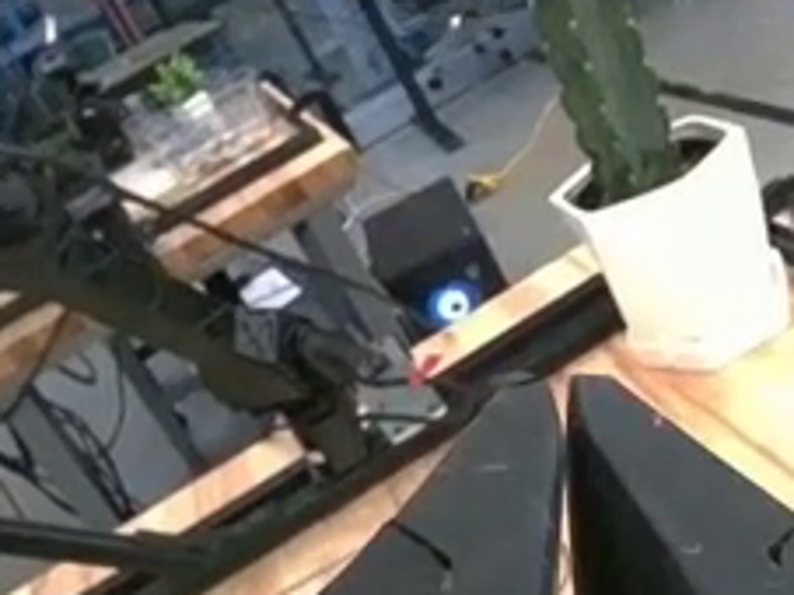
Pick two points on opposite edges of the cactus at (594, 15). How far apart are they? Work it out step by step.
Physical size ≈ 5.9 cm
Edge pixels: (541, 33), (628, 4)
Size in the image = √((628 - 541)² + (33 - 4)²) = 92 px
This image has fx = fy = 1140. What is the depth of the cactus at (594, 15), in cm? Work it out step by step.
Depth = focal length × physical size / size in the image = 1140 × 5.9 / 92 = 73.1 cm
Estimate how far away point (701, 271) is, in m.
0.774
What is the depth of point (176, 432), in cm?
298.0
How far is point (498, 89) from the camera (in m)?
4.776
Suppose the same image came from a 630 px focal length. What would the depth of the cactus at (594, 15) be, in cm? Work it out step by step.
Depth = focal length × physical size / size in the image = 630 × 5.9 / 92 = 40.4 cm
